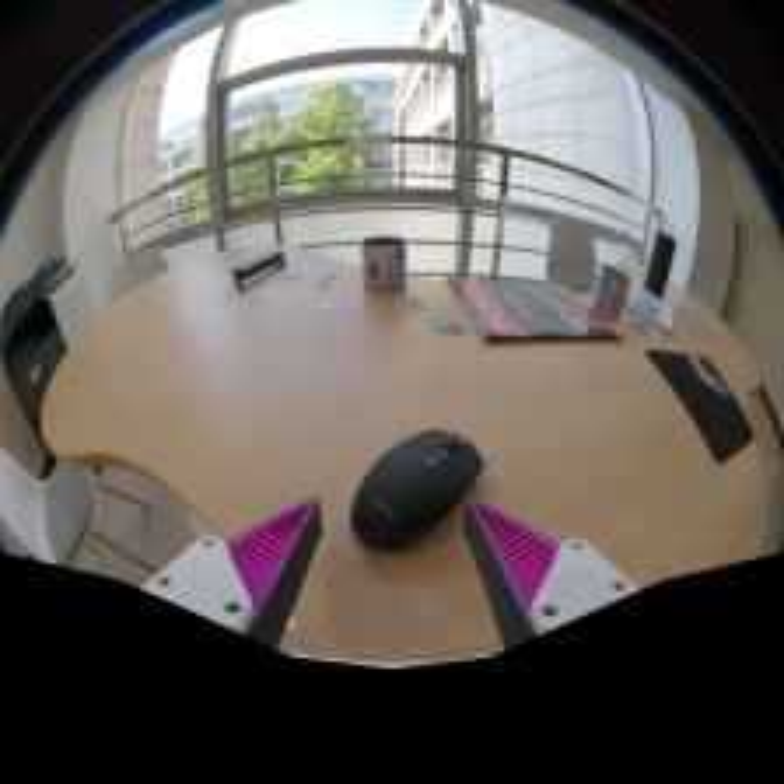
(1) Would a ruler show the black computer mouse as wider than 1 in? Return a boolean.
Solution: true
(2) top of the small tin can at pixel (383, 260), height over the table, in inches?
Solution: 3.2 in
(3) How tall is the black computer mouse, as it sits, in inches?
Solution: 1.5 in
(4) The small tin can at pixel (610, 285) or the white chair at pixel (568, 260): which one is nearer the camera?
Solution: the small tin can
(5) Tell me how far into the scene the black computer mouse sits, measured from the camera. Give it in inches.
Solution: 7.5 in
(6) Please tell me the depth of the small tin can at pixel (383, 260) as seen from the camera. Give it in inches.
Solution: 17.2 in
